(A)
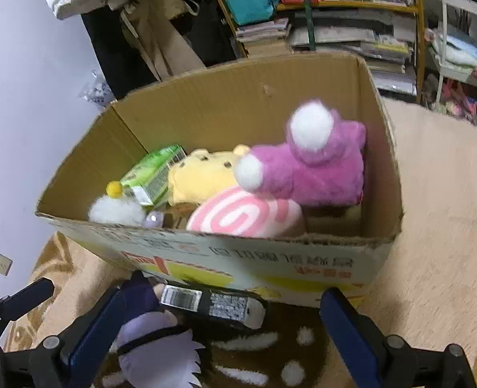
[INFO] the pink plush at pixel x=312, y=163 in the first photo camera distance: 12 cm
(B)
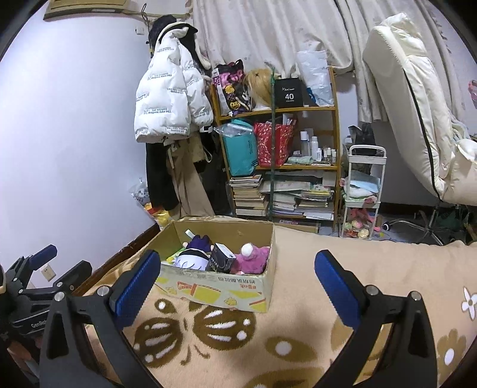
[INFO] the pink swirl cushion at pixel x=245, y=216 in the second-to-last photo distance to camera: 15 cm
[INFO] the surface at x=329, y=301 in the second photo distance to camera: 28 cm
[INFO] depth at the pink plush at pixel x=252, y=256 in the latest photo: 29 cm
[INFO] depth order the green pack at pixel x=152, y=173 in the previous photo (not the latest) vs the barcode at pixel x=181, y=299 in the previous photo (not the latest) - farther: the green pack
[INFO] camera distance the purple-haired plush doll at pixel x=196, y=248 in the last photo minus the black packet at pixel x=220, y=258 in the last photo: 8 cm
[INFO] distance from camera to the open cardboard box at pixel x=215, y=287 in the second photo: 28 cm
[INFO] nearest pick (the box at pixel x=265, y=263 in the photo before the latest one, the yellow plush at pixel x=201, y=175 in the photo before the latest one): the box
